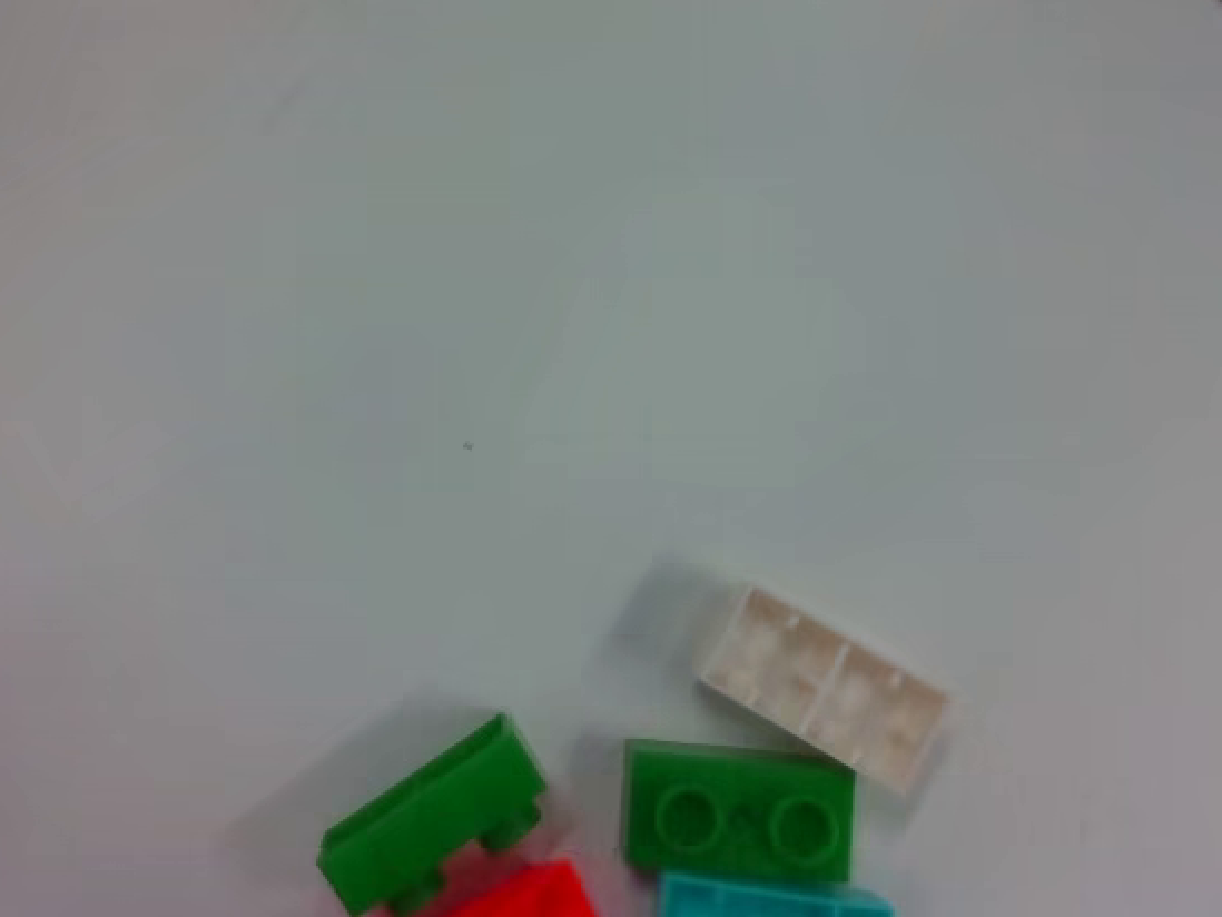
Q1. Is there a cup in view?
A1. No, there isn't.

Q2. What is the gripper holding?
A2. Nothing that can be seen.

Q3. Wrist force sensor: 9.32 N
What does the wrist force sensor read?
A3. The wrist force sensor reads 9.32 N.

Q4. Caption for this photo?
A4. Several colorful plastic toy bricks lie on a plain pale surface.

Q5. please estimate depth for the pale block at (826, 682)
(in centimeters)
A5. 18.8 centimetres.

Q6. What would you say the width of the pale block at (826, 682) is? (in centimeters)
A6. 1.5 centimetres.

